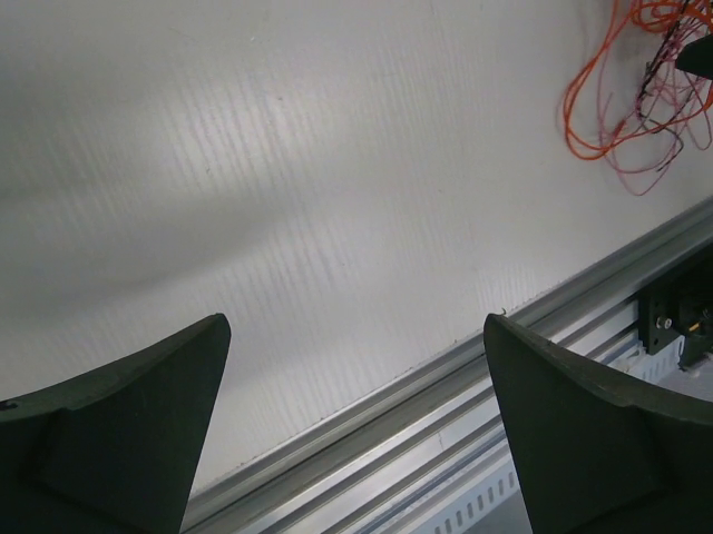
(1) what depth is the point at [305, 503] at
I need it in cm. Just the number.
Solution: 27.5
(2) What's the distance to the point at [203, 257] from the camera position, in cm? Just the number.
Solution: 20.7
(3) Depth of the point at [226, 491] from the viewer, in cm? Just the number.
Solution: 24.9
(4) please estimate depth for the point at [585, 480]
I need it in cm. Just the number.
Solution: 8.2
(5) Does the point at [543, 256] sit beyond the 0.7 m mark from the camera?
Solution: no
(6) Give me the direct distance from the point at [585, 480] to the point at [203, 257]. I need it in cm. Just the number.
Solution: 17.5
